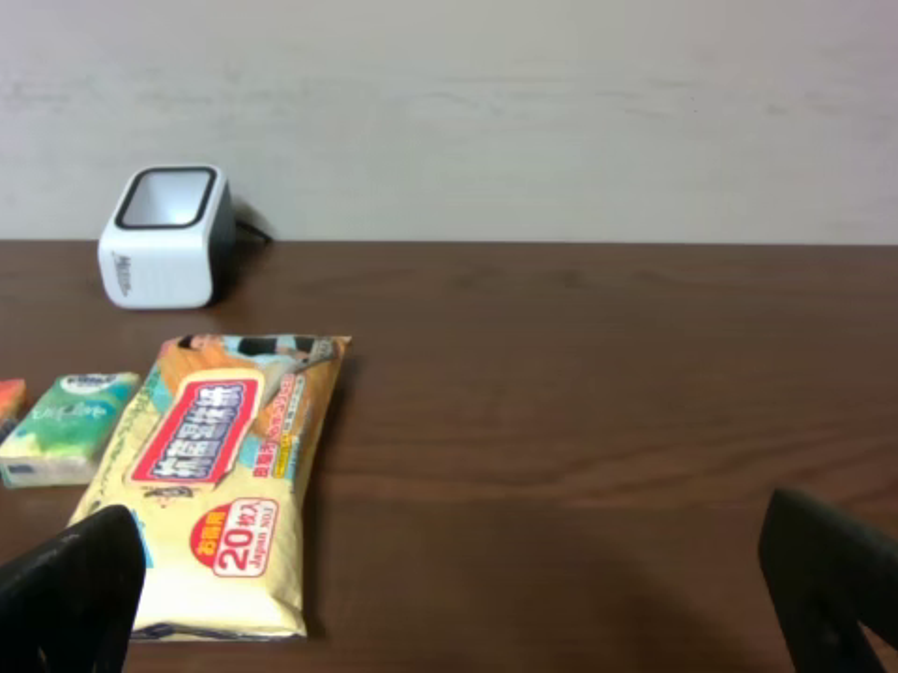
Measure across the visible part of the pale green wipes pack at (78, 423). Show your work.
Physical size ~ 7.9 cm
Edge pixels: (24, 487), (121, 373)
Apparent size = sqrt((121 - 24)**2 + (487 - 373)**2) = 150 px
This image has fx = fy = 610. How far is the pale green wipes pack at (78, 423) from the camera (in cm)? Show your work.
Depth = focal length * physical size / apparent size = 610 * 7.9 / 150 = 32.1 cm
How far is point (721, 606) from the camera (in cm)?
26.3
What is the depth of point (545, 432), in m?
0.36
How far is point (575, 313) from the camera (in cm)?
48.6
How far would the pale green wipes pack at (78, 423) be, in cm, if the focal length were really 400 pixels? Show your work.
Depth = focal length * physical size / apparent size = 400 * 7.9 / 150 = 21.1 cm
